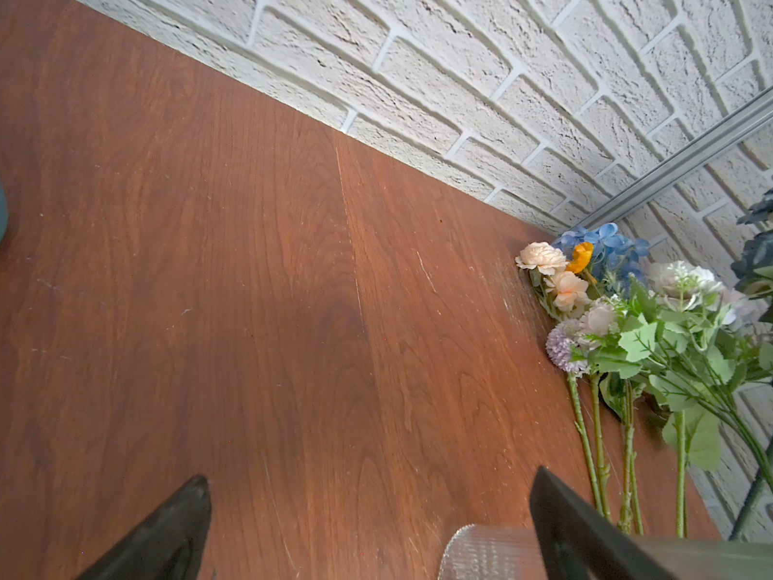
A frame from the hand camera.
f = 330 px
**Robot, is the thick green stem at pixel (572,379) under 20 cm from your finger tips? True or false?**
false

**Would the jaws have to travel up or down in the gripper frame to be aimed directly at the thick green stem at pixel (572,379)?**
down

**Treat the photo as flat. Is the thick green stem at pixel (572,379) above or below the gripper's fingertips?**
above

